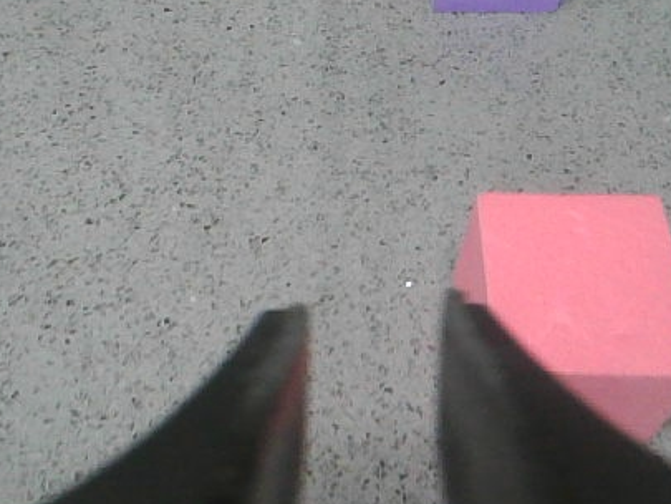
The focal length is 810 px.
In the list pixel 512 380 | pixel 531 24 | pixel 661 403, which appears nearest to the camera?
pixel 512 380

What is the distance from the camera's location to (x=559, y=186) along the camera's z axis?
329 millimetres

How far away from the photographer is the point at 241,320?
298mm

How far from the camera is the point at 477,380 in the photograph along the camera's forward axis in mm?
99

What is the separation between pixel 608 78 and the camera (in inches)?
14.18

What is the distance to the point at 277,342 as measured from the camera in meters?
0.11

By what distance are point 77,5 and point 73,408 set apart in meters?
0.20

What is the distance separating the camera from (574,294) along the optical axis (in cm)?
23.6

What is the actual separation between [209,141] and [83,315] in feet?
0.29

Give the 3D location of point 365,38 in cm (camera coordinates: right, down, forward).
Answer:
(1.4, -9.9, 37.2)

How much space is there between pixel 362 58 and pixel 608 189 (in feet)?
0.41

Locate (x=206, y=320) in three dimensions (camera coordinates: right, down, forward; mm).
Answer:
(-46, 24, 297)

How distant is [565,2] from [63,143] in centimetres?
24.3

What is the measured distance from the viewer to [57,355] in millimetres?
291

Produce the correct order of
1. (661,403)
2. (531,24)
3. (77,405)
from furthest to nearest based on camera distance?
(531,24), (77,405), (661,403)

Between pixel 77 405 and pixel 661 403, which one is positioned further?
pixel 77 405

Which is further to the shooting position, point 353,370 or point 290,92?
point 290,92

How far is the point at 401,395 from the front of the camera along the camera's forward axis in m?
0.28

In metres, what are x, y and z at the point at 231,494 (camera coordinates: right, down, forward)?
(-0.009, 0.020, 0.073)

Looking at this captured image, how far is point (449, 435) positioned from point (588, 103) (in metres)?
0.28

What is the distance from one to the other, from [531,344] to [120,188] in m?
0.18

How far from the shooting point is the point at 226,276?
1.005ft

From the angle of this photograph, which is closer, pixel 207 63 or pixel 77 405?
pixel 77 405
